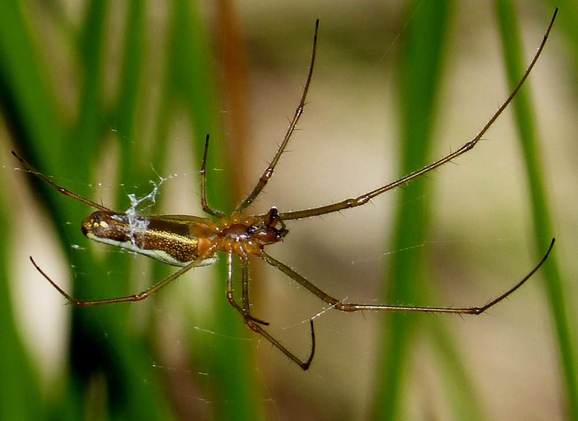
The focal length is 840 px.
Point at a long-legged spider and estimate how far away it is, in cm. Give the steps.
Location: (251, 231)
Edge pixels: (36, 264), (550, 243)
Span in the image = sqrt((550 - 36)^2 + (264 - 243)^2) = 514 px
True span ≈ 3.9 cm
Distance = focal length * true span / span in the image = 840 * 3.9 / 514 = 6.4 cm
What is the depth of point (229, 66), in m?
0.073
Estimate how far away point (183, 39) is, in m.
0.059
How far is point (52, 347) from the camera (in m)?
0.086
